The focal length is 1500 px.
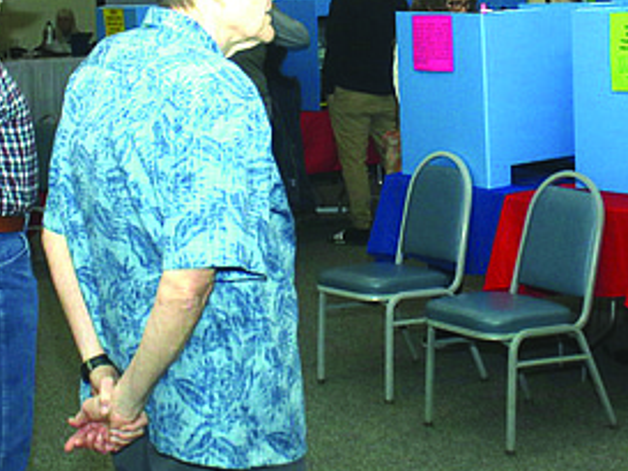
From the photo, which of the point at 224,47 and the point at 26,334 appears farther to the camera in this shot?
the point at 26,334

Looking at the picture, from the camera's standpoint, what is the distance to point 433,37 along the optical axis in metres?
4.76

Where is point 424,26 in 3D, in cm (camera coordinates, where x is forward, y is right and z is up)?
(479, 35, 67)

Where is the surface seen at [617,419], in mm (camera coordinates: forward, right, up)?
(4353, 896, -544)

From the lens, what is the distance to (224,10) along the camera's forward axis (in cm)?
192

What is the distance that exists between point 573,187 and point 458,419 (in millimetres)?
788

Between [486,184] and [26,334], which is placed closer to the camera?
[26,334]

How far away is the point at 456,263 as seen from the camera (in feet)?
15.0

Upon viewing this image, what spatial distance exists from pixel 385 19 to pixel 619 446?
357cm

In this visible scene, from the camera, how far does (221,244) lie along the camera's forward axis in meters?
1.80

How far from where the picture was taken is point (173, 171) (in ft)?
6.00

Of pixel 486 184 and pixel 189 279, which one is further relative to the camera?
pixel 486 184

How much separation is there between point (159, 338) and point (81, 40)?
10352 mm

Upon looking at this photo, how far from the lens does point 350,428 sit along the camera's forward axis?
4.40 meters

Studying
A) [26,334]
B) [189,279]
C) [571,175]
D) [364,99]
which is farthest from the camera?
[364,99]

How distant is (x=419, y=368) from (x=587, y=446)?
1077mm

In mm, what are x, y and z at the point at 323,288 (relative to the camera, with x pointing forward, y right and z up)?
(4731, 30, -167)

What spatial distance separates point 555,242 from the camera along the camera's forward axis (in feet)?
13.9

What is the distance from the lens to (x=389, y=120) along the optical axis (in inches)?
294

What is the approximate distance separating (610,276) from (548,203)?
281mm

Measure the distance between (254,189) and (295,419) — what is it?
13.1 inches

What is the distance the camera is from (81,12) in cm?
1573

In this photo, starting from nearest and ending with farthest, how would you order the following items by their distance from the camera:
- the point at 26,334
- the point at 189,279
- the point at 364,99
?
the point at 189,279 < the point at 26,334 < the point at 364,99
